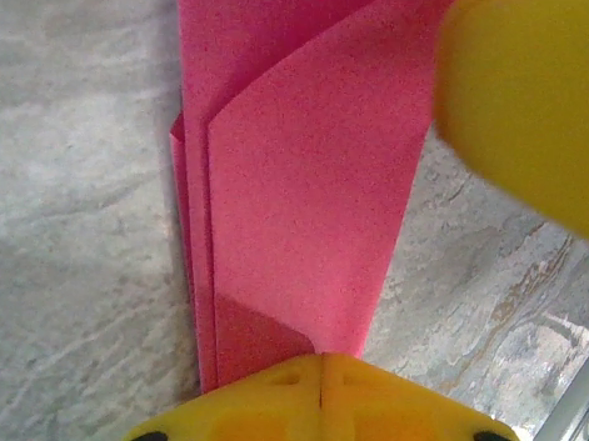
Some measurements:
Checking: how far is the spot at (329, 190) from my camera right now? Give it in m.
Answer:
approx. 0.081 metres
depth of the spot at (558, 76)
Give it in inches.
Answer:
approx. 1.5 inches
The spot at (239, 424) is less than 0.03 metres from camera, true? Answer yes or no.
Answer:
no
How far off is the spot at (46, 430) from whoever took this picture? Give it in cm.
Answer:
approx. 6.5 centimetres
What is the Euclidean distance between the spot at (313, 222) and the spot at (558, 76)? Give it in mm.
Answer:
approx. 48 millimetres
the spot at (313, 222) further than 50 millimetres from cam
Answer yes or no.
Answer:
yes
